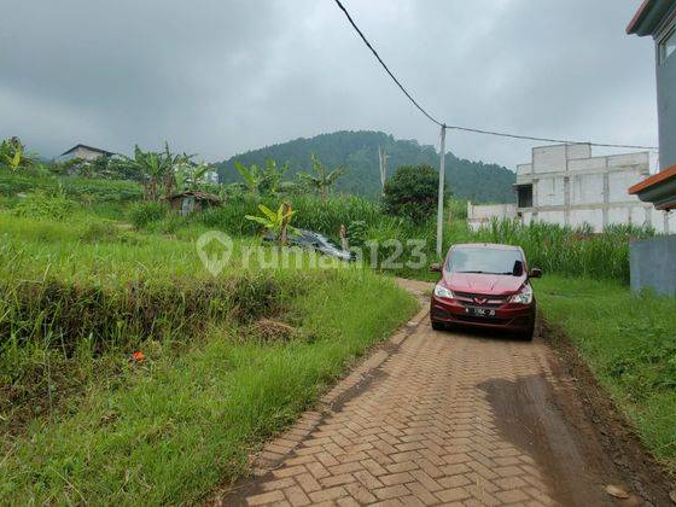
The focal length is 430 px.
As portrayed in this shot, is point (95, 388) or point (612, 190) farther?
point (612, 190)

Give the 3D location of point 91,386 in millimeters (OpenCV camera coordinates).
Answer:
(-2098, 1132, 3510)

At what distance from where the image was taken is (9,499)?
219cm

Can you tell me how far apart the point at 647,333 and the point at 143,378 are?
5690 mm

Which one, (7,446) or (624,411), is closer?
(7,446)

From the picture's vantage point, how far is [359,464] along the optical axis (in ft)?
10.1

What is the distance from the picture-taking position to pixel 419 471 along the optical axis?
3.04 metres

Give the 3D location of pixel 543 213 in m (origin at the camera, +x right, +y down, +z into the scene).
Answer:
(16.93, -3.35, 36.62)

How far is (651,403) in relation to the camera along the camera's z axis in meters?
3.98

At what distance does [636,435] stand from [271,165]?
74.0 feet

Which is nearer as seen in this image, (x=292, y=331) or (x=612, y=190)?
(x=292, y=331)

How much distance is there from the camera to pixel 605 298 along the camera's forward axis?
10.4m

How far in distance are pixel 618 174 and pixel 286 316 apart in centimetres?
3608

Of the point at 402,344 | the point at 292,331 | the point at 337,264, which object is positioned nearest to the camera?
the point at 292,331

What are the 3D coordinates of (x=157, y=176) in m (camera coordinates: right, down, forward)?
(-11.68, -4.95, 26.98)

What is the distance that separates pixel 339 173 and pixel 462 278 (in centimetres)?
2093

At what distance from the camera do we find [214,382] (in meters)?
3.84

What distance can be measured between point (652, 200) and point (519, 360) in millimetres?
5638

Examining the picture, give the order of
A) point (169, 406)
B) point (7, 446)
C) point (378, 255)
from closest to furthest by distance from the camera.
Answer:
point (7, 446) < point (169, 406) < point (378, 255)

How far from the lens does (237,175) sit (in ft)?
186

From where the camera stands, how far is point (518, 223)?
1968 cm

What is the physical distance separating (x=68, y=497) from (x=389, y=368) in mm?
3859

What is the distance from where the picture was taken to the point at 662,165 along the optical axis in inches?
429
